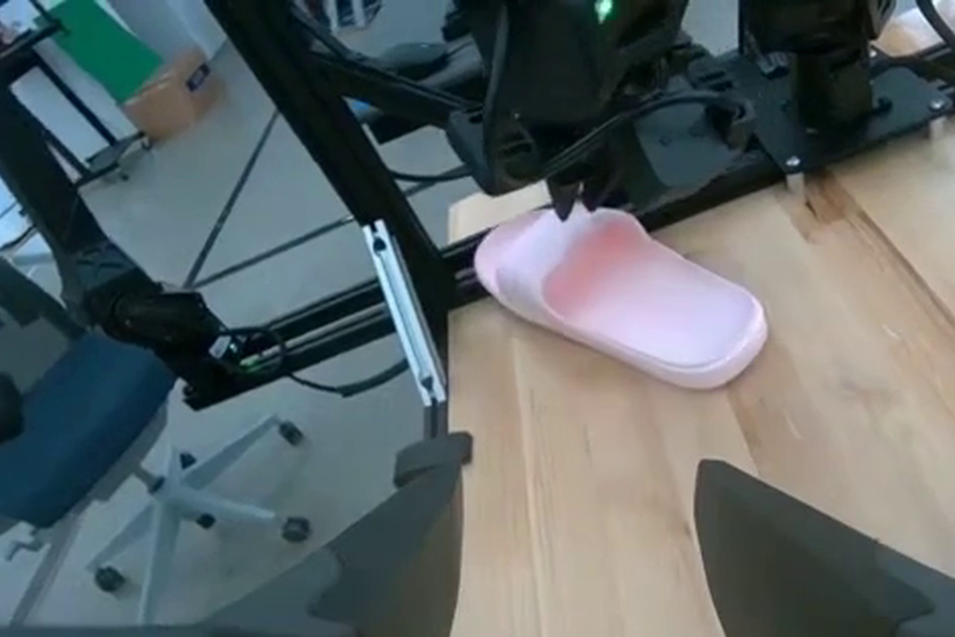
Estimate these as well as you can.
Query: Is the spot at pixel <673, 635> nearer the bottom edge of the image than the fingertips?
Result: yes
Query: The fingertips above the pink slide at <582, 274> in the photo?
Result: no
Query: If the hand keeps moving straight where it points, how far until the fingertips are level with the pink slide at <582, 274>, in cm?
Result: 37cm
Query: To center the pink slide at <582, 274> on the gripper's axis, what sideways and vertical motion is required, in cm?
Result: 3cm right, then 5cm down
